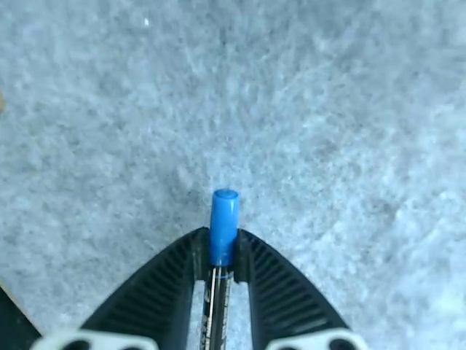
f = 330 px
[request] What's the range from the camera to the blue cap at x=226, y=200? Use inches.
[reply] 4.3 in.
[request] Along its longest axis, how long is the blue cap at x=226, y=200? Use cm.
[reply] 2.7 cm.
